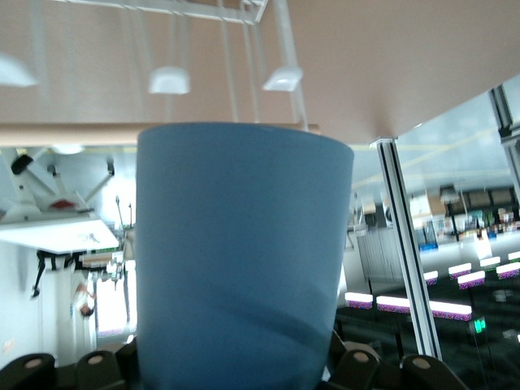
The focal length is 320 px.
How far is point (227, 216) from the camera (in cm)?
8.6
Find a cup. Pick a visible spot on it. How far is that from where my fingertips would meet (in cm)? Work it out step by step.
Where the fingertips would meet: at (242, 317), depth ~ 16.4 cm
Cup: at (244, 253), depth ~ 8.7 cm
Ahead = object depth - fingertip depth = 8.7 - 16.4 = -7.7 cm
Right of the fingertips ~ 0.5 cm
Down from the fingertips ~ -4.7 cm
Total distance = sqrt(ahead**2 + right**2 + down**2) = sqrt((-7.7)**2 + 0.5**2 + (-4.7)**2) = 9.0 cm
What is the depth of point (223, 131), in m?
0.083
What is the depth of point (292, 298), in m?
0.093
